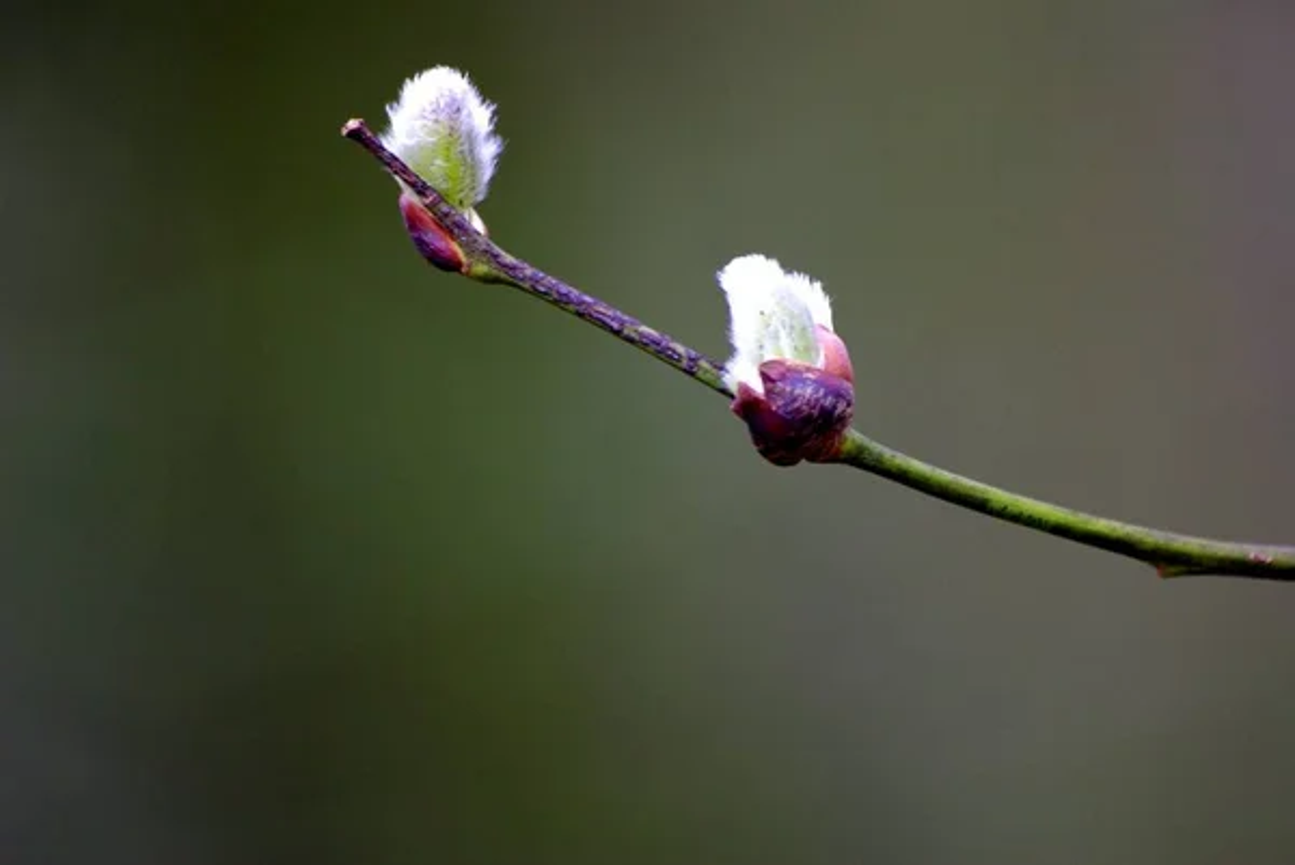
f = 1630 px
Query: Jaw opening for the furry catkin bud seen at [786, 363]? Report lengths in inches.
Result: 0.3 inches
Query: What's the end-to-end length of the furry catkin bud seen at [786, 363]? Report lengths in inches.
Result: 0.5 inches
Query: Can you tell how far the reddish bud scale seen at [801, 406] is from the camera? Report lengths in inches.
Result: 3.8 inches
